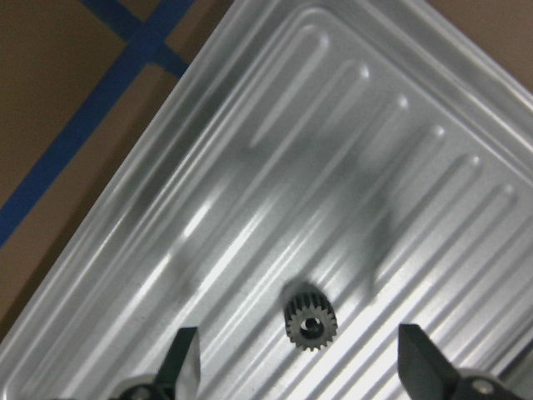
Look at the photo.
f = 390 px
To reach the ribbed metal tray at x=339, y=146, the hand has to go right.
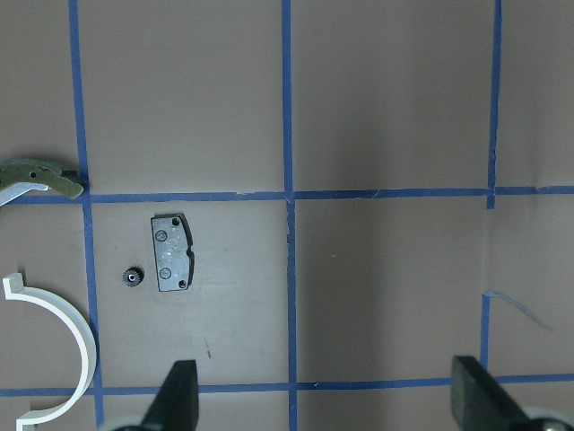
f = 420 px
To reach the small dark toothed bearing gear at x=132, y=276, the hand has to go left.
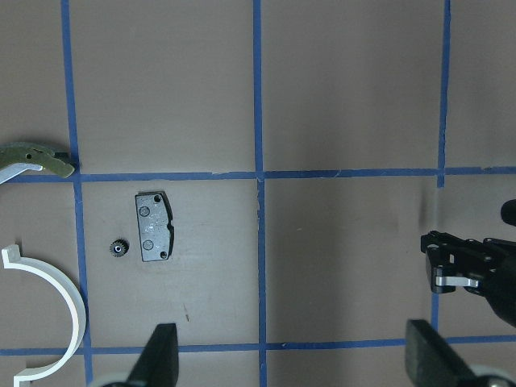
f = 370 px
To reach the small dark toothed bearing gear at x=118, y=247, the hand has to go left.
